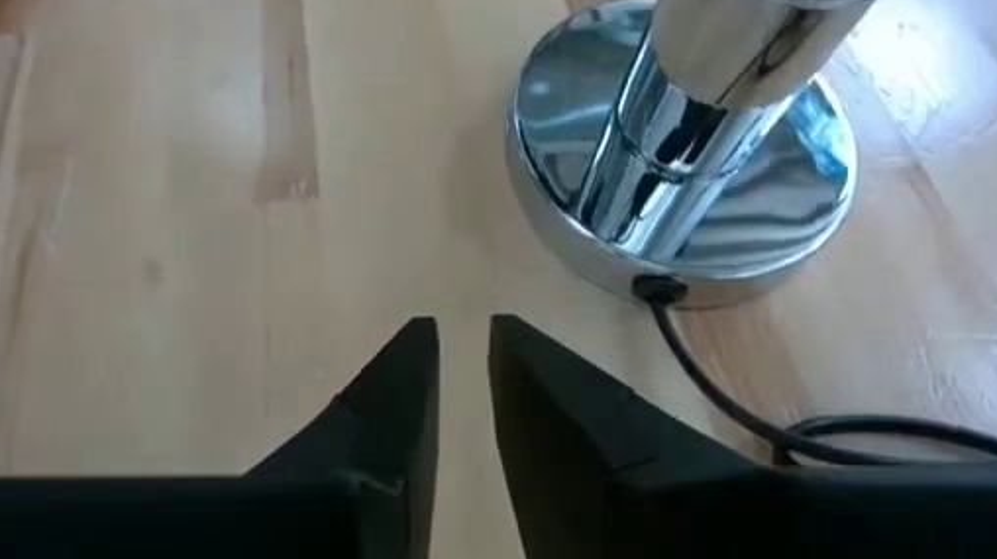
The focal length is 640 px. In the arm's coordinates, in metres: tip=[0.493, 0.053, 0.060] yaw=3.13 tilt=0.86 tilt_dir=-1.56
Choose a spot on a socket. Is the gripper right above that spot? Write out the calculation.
Socket: pixel (719, 81)
Going straight down, the gripper lands at: (468, 418)
Offset right in the image ≈ 0.053 m
Offset up in the image ≈ 0.059 m
Image right, in the arm's axes = (cos(yaw), sin(yaw)) = (cos(3.13), sin(3.13)) = (-1.000, 0.012)
Image up, in the arm's axes = (-sin(yaw), cos(yaw)) = (-0.012, -1.000)
Move = offset right × image right + offset up × image up = 0.053 × (-1.000, 0.012) + 0.059 × (-0.012, -1.000) = (-0.054, -0.058) m
Goal = tip + move = (0.493, 0.053) + (-0.054, -0.058) = (0.439, -0.005) m
Length of the move = √((-0.054)² + (-0.058)²) = 0.079 m
Lined up (within 0.02 m)? 0.079 ≥ 0.02, so no
